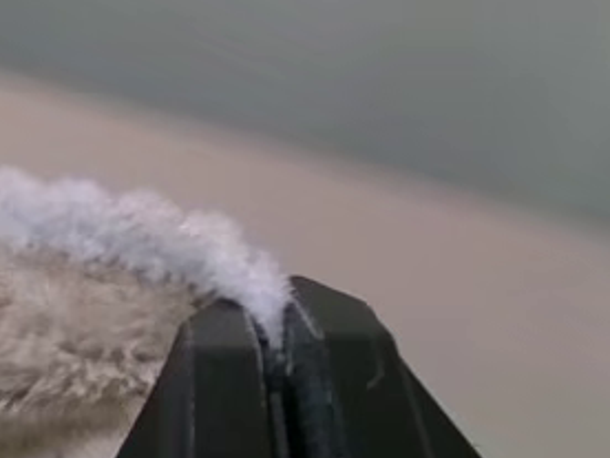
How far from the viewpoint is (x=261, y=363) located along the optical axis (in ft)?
0.259

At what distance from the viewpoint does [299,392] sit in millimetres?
79

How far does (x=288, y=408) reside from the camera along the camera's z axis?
80mm

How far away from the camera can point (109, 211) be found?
0.323ft

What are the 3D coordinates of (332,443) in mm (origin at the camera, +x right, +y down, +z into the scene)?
(2, 17, 70)

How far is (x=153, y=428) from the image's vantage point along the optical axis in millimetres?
71

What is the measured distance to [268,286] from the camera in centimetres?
9.3

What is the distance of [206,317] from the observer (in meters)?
0.087

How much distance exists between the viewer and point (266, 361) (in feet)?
0.278

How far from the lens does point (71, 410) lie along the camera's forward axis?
0.325 ft
